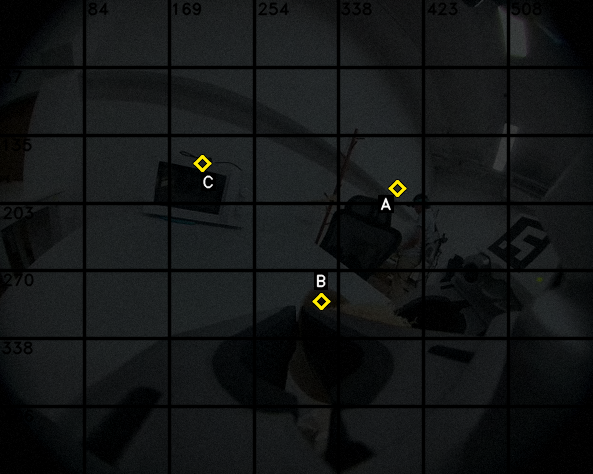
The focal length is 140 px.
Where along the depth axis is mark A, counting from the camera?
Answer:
Roughly 184.9 cm.
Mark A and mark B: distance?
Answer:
Roughly 240.6 cm.
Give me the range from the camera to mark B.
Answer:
Roughly 14.3 cm.
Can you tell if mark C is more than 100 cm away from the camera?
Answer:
Nope.
